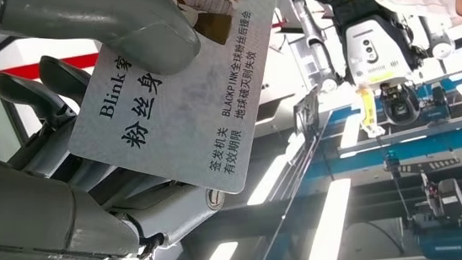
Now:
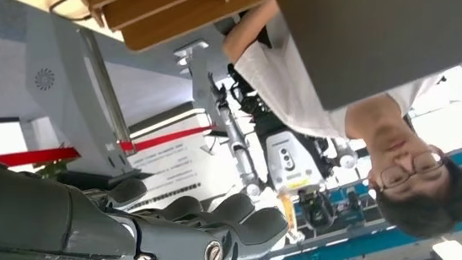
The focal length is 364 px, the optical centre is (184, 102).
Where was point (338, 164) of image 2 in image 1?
[430, 54]
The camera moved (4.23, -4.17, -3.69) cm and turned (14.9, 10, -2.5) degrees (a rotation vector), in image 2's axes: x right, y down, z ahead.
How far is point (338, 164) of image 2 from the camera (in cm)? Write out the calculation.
Match in image 1: (430, 54)
Lens distortion: small
With the camera's turn undone = (430, 54) rotated by (-14.9, -10, 2.5) degrees = (347, 158)
Shift in x = 347 − 338 = 9 px, too small to triangulate
Depth ≈ 216.8 cm
